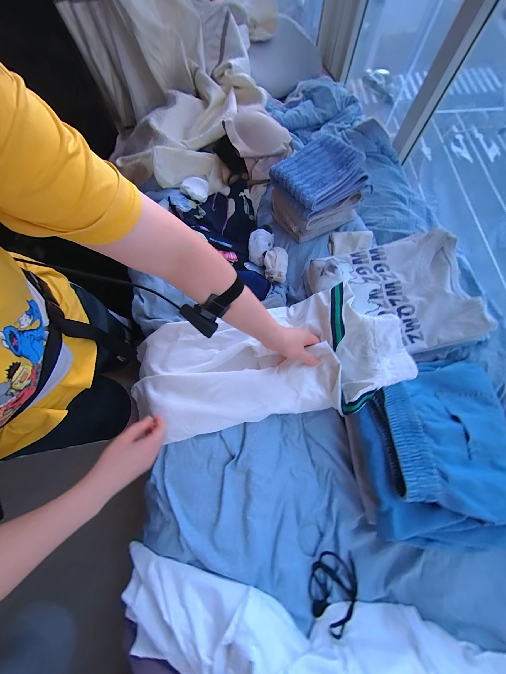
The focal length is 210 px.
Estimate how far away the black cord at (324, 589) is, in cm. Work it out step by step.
Edges: (333, 552), (333, 637)
Physical span ≈ 15.1 cm
Span in the image = 637 - 552 = 85 px
Distance = focal length · physical span / span in the image = 210 · 15.1 / 85 = 37.3 cm
